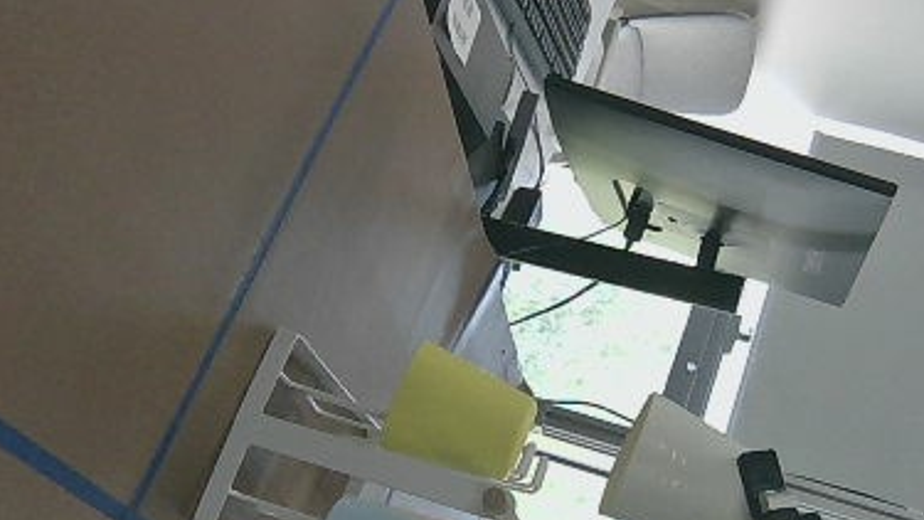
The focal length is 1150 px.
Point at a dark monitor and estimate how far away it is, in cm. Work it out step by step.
Location: (794, 220)
Edge pixels: (565, 151), (868, 247)
Span in the image = √((868 - 565)² + (247 - 151)²) = 318 px
True span ≈ 31.2 cm
Depth = focal length · true span / span in the image = 1150 · 31.2 / 318 = 112.8 cm
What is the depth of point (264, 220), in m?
0.658
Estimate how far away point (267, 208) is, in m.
0.658
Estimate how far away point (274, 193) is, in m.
0.662
